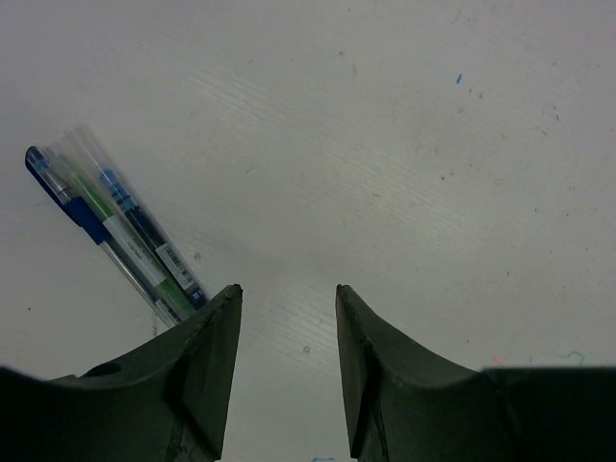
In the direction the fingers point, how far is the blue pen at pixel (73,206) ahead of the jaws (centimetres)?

Around 7.5 centimetres to go.

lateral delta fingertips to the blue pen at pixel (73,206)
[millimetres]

Around 130 millimetres left.

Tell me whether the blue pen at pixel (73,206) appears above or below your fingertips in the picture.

The blue pen at pixel (73,206) appears above the fingertips in the picture.

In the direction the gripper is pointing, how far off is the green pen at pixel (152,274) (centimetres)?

The green pen at pixel (152,274) is 5.3 centimetres ahead.

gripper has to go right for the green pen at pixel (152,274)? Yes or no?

no

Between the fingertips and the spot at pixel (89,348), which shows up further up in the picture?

The fingertips are further up in the picture.

